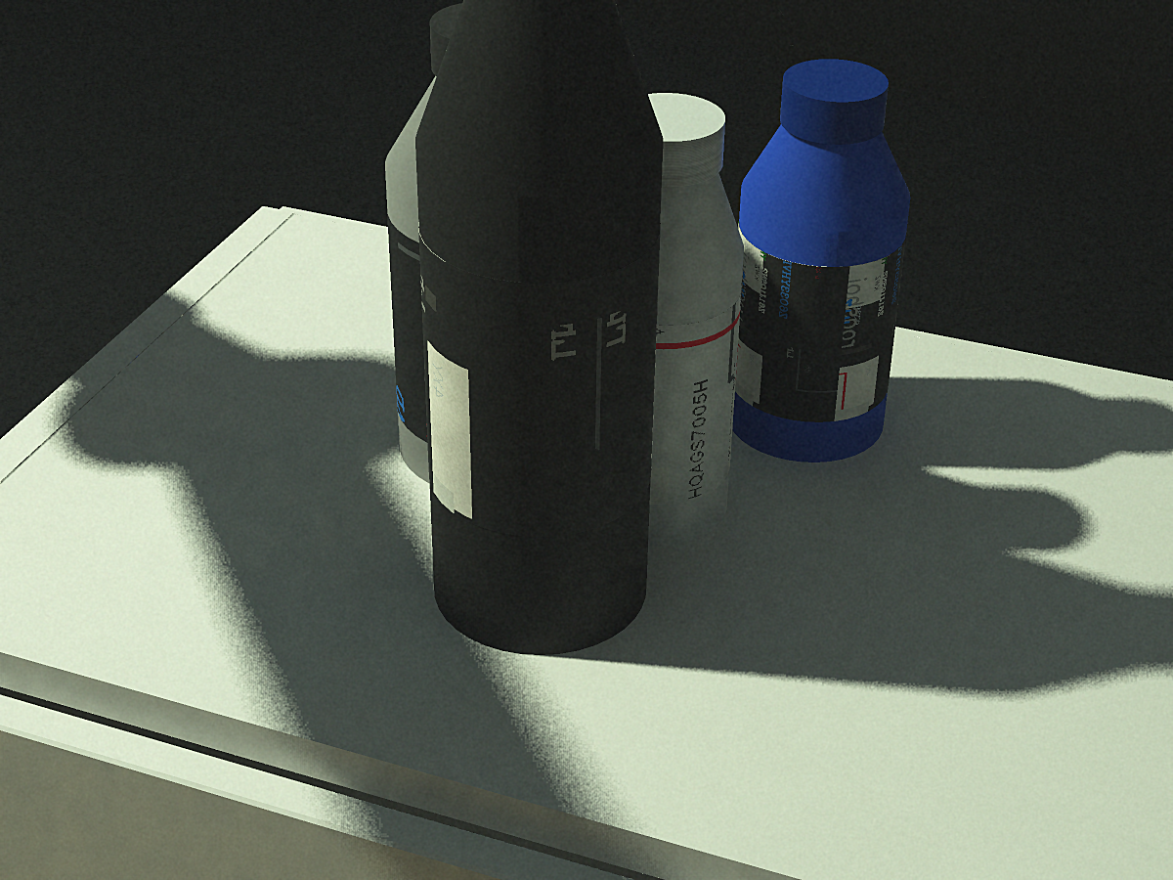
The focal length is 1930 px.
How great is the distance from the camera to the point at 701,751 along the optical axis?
19.32 inches

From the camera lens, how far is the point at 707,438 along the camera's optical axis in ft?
1.788

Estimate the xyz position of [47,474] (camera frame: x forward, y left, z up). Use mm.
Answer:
(587, 164, -11)

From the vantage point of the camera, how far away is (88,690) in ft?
1.687

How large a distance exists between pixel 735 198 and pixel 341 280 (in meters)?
2.515

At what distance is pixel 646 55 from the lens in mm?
3635

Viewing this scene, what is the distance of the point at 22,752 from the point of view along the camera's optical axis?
51.9cm

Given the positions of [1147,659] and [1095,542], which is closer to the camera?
[1147,659]

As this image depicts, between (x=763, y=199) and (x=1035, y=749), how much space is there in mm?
175

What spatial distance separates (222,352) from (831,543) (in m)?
0.218

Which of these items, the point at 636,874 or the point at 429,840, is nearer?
the point at 429,840

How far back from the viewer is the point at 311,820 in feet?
1.610

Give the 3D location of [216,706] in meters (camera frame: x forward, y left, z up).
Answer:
(0.502, 0.096, -0.069)

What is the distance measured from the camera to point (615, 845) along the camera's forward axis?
472mm

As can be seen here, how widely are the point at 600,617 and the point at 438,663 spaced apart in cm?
4.5

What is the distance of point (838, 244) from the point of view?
21.81 inches

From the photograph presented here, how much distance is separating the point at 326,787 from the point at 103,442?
0.166 m

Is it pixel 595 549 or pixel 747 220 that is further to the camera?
pixel 747 220

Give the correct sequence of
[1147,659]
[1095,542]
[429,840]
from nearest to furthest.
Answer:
1. [429,840]
2. [1147,659]
3. [1095,542]

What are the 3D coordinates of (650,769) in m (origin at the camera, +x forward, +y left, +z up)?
(0.485, -0.016, -0.083)

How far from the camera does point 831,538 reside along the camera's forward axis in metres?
0.565

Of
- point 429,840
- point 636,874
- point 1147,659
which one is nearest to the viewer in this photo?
point 429,840
